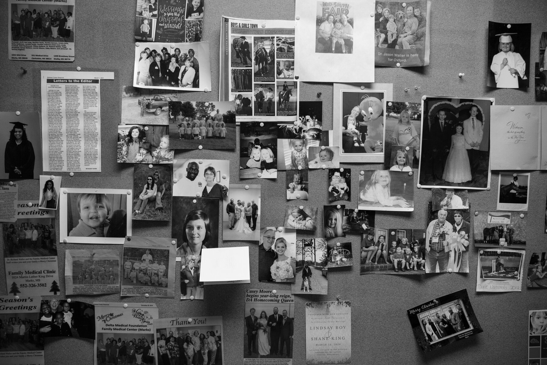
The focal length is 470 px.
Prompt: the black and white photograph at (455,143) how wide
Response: Around 0.19 metres

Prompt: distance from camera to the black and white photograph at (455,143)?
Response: Around 1.30 metres

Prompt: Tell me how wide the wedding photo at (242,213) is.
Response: Around 0.10 metres

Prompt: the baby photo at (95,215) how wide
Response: Around 0.19 metres

